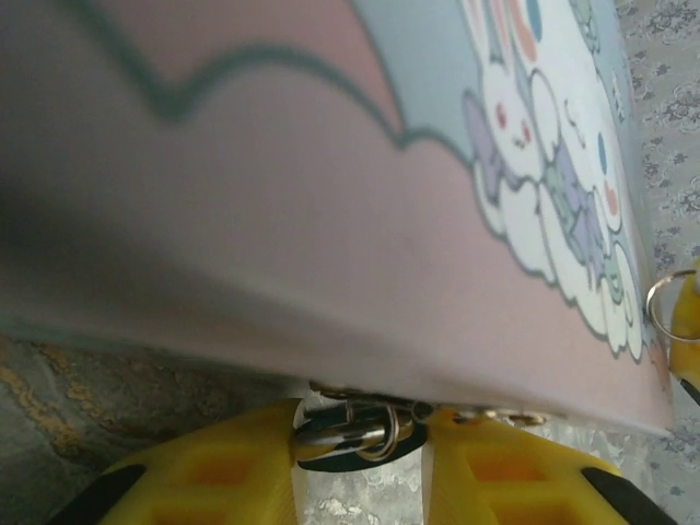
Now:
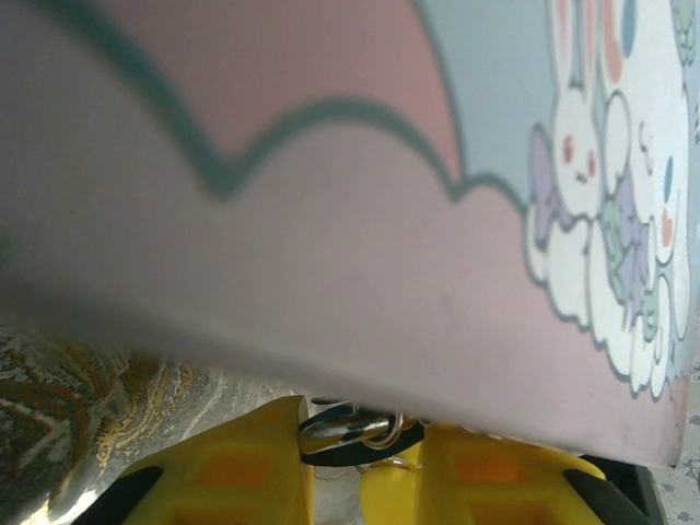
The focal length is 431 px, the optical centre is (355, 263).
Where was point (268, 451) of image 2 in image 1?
on the gripper
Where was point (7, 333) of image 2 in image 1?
out of view
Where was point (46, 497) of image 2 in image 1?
out of view
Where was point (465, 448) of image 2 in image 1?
on the gripper
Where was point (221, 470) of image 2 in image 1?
on the gripper
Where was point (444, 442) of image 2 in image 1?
on the gripper
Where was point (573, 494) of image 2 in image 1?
on the gripper
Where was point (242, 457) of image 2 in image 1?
on the gripper
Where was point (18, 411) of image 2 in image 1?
out of view
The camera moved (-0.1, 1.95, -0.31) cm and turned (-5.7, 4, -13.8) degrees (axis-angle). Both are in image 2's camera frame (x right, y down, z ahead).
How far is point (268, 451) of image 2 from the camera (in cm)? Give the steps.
Match in image 1: it moves with the camera, so can't triangulate
Estimated depth ~ 7.0 cm
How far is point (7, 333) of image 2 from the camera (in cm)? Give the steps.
Match in image 1: out of view, so can't triangulate
Estimated depth ~ 7.3 cm
